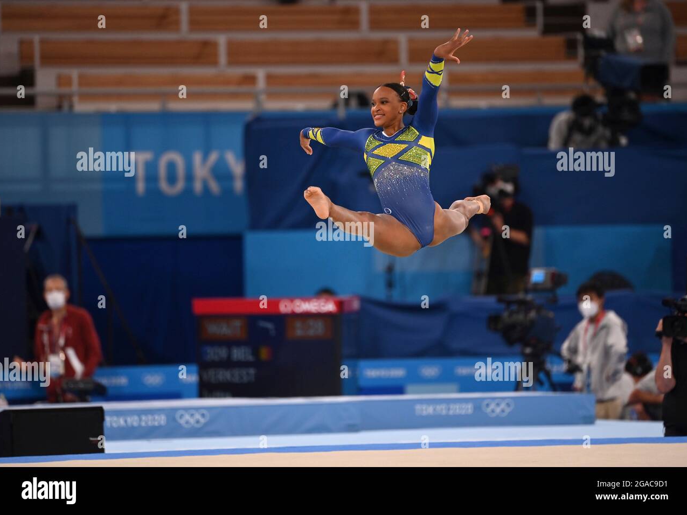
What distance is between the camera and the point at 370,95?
447 inches

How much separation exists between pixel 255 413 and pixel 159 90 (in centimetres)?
440

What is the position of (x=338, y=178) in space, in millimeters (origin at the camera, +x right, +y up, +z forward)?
(-49, 806, 10172)

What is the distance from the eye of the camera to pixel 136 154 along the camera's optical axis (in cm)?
1118

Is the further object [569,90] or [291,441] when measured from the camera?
[569,90]

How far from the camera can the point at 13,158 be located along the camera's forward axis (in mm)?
10942

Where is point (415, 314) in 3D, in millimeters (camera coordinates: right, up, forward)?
(710, -565, 9804)

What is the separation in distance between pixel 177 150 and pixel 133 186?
0.64 m

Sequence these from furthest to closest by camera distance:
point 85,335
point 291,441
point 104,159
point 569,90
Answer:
1. point 569,90
2. point 104,159
3. point 85,335
4. point 291,441

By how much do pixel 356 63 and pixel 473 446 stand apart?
7.85 meters

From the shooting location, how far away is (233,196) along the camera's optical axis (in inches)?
453

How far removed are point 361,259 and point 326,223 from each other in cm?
55

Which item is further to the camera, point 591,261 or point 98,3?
point 98,3

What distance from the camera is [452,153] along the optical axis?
1005cm

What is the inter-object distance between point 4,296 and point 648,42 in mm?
7067

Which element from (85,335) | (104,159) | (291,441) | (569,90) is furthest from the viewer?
(569,90)

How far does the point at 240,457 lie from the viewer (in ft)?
18.7

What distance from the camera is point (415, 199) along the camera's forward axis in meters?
5.41

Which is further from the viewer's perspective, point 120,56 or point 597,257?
point 120,56

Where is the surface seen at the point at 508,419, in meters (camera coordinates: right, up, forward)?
(1.36, -1.34, 8.21)

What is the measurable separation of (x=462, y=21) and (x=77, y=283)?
6289 mm

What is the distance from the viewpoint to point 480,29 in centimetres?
1337

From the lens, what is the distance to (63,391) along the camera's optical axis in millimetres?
8519
